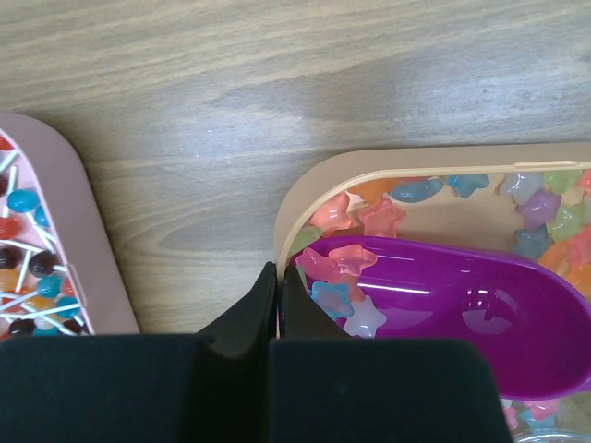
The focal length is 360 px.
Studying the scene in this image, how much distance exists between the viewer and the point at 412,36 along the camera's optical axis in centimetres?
17.9

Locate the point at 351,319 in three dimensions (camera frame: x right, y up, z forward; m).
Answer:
(0.025, -0.045, 0.172)

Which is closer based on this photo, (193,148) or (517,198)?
(517,198)

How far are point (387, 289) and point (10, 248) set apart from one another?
0.223 metres

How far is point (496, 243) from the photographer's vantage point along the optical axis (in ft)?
0.595

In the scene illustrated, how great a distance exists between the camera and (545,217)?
0.174 meters

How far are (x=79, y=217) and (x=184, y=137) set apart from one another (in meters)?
0.071

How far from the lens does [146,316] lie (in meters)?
0.237

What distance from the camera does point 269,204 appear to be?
0.687 ft

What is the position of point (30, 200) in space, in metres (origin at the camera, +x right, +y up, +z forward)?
(-0.155, 0.015, 0.206)

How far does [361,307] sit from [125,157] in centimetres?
15.7

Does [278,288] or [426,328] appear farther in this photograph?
[426,328]

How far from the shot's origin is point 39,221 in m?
0.204

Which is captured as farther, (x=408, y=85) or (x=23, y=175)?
(x=23, y=175)

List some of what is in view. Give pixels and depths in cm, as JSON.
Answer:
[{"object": "magenta scoop", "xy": [434, 309], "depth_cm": 17.3}]

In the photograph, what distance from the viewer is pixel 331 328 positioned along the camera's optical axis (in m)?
0.082

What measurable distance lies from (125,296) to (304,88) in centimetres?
16.4

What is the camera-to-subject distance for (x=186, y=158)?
20.6 cm
